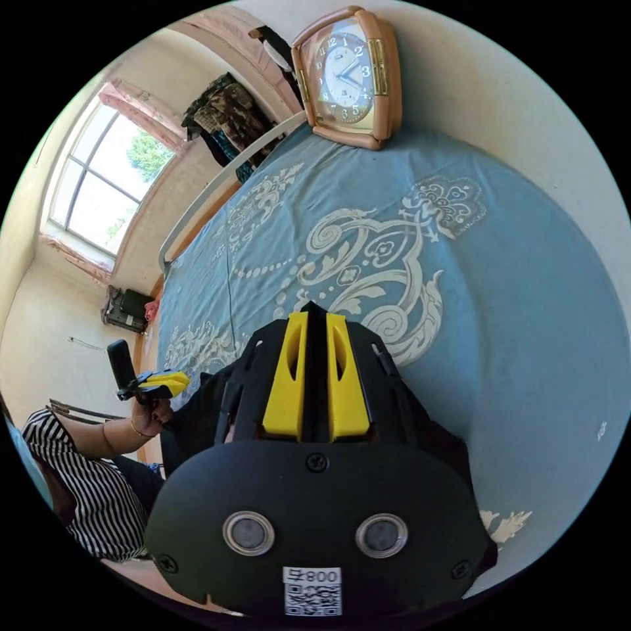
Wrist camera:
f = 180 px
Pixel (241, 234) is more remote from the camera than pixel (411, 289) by 23 cm.
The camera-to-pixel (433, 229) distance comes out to 18 cm.
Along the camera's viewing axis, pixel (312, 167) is 36 cm out.
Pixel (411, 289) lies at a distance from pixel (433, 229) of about 9 cm.
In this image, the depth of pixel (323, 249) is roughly 26 cm.
